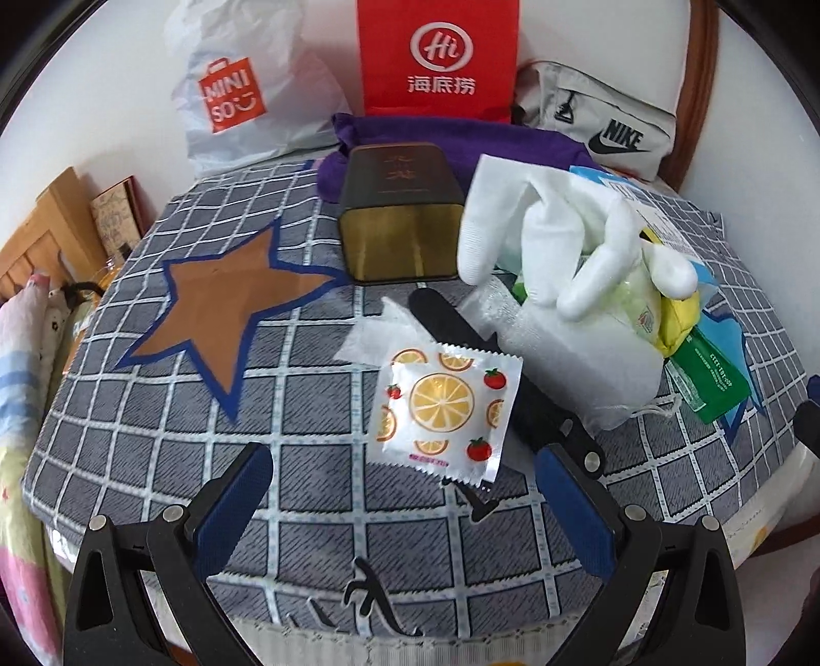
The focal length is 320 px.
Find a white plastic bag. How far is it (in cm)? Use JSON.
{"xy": [254, 119], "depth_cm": 28.0}
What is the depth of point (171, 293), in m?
0.210
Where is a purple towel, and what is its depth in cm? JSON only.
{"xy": [462, 140], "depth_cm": 37.5}
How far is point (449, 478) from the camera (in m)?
0.139
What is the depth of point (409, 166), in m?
0.192
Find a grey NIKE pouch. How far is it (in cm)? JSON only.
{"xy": [628, 135], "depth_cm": 33.3}
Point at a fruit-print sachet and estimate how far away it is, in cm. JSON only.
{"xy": [442, 403], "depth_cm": 14.0}
